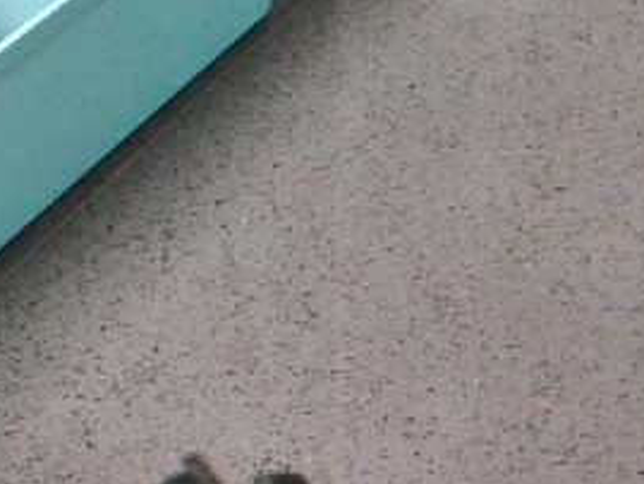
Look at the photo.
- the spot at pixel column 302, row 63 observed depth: 22.5 in
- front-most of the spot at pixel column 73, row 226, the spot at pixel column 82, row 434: the spot at pixel column 82, row 434
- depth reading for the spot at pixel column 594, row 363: 17.9 in
